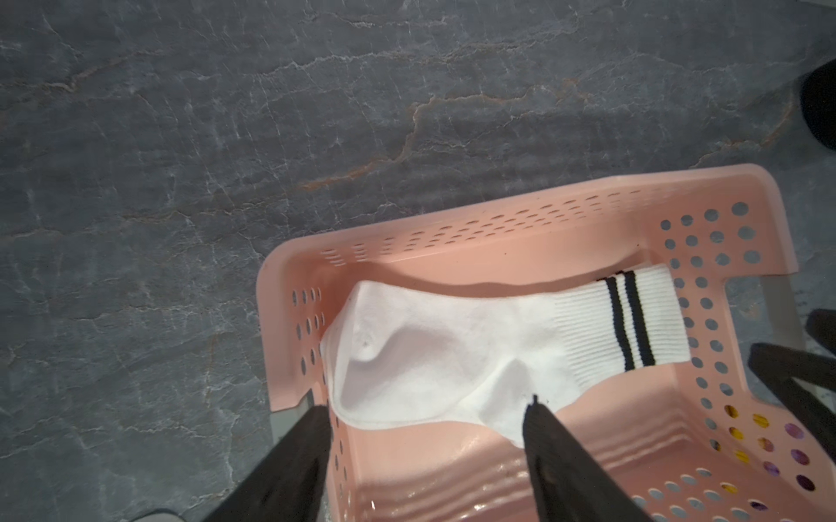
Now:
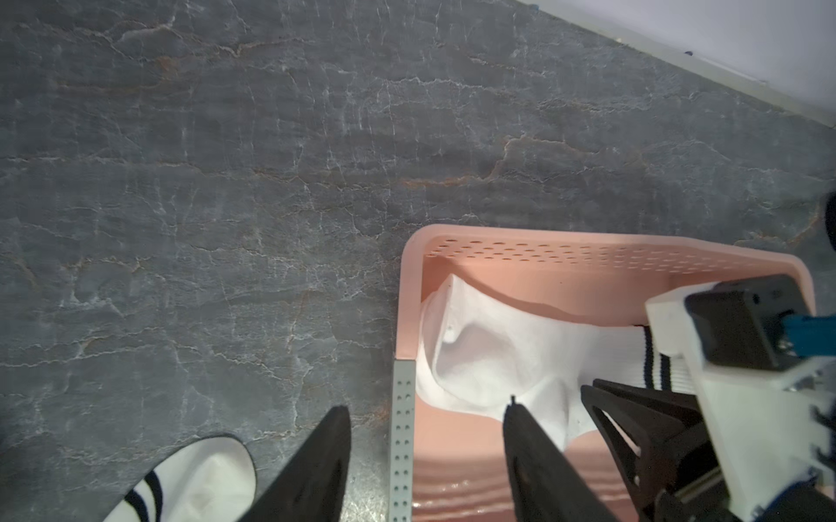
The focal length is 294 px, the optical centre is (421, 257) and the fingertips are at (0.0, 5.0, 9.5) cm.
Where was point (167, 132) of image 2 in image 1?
[10, 199]
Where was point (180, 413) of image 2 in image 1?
[99, 502]
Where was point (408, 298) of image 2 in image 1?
[272, 338]
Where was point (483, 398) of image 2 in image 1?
[421, 411]
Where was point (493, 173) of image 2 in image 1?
[405, 150]
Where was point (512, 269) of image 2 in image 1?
[444, 253]
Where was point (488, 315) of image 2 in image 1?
[422, 312]
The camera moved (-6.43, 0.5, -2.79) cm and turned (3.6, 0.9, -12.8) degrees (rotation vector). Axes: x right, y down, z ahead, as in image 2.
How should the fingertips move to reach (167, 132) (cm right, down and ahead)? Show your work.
Match in image 1: (10, 199)
Lens distortion: small
Without the rotation = (10, 199) rotated by (-3.6, -0.9, 12.8) degrees = (26, 127)
Parallax in x = 26 − 167 = -141 px
Pixels from centre = 26 − 421 = -395 px
Depth = (focal length × move right − pixels from centre × move ahead) ÷ parallax = (294 × (-6.43) − (-395) × (-2.79)) ÷ (-141) = (-1890.42 − 1102.05) ÷ (-141) = -2992.47 ÷ (-141) = 21.2 cm
Right of the camera ≈ -18.4 cm
Down from the camera ≈ -8.4 cm
Offset = (right, down, depth) − fingertips = (-18.4, -8.4, 21.2) − (0.0, 5.0, 9.5) = (-18.4, -13.4, 11.7) cm
Between the fingers? no
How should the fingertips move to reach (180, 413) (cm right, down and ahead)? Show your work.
Match in image 1: (99, 502)
Lens distortion: small
Without the rotation = (99, 502) rotated by (-3.6, -0.9, 12.8) degrees = (20, 455)
Parallax in x = 20 − 180 = -160 px
Pixels from centre = 20 − 421 = -401 px
Depth = (focal length × move right − pixels from centre × move ahead) ÷ parallax = (294 × (-6.43) − (-401) × (-2.79)) ÷ (-160) = (-1890.42 − 1118.79) ÷ (-160) = -3009.21 ÷ (-160) = 18.8 cm
Right of the camera ≈ -15.5 cm
Down from the camera ≈ 9.4 cm
Offset = (right, down, depth) − fingertips = (-15.5, 9.4, 18.8) − (0.0, 5.0, 9.5) = (-15.5, 4.4, 9.3) cm
Between the fingers? no
